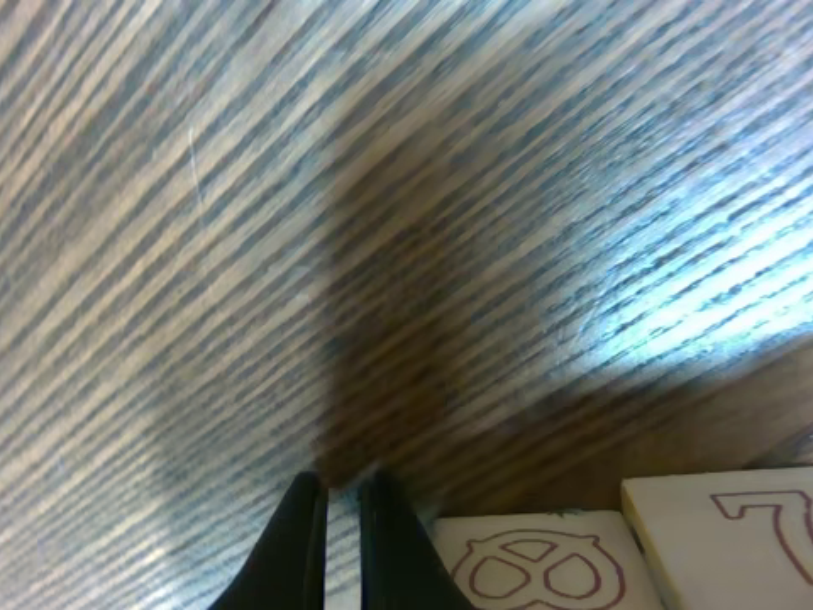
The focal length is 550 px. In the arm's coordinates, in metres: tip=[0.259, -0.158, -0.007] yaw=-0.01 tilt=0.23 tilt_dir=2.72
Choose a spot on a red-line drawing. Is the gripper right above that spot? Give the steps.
Red-line drawing: pixel (788, 502)
Spot straight below the gripper: (335, 490)
Offset right in the picture ≈ 0.064 m
Offset up in the picture ≈ 0.015 m (as if seen from straight overhead; perspective puts the point's pixel below the landing spot)
Picture right, in the arm's axes = (cos(yaw), sin(yaw)) = (cos(-0.01), sin(-0.01)) = (1.000, -0.010)
Picture up, in the arm's axes = (-sin(yaw), cos(yaw)) = (0.010, 1.000)
Move = offset right · picture right + offset up · picture up = 0.064 · (1.000, -0.010) + 0.015 · (0.010, 1.000) = (0.064, 0.014) m
Target = tip + move = (0.259, -0.158) + (0.064, 0.014) = (0.323, -0.144) m
Length of the move = √(0.064² + 0.014²) = 0.066 m
Lined up (within 0.02 m)? 0.066 ≥ 0.02, so no
